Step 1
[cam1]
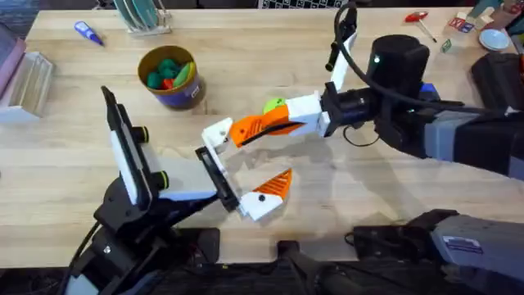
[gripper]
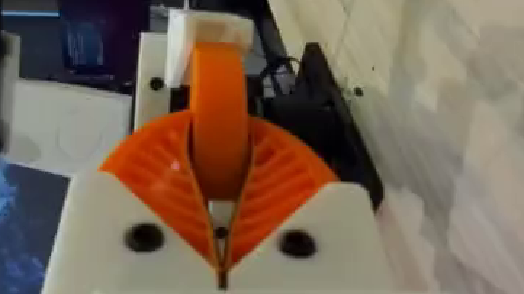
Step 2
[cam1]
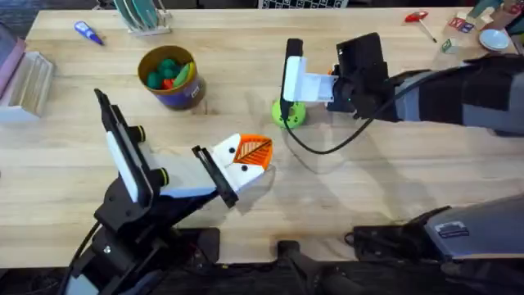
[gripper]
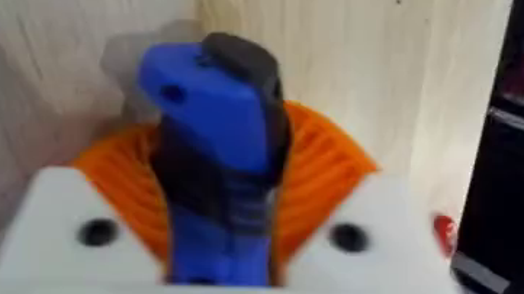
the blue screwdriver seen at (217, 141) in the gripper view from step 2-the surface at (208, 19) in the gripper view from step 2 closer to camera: the blue screwdriver seen at (217, 141) in the gripper view from step 2
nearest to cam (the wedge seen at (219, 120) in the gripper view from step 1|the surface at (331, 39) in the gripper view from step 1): the wedge seen at (219, 120) in the gripper view from step 1
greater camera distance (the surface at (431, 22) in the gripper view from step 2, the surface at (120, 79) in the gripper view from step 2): the surface at (431, 22) in the gripper view from step 2
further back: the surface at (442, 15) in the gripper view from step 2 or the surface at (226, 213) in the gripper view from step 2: the surface at (442, 15) in the gripper view from step 2
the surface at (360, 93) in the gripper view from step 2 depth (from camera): 31.5 centimetres
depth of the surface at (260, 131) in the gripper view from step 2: 16.1 centimetres
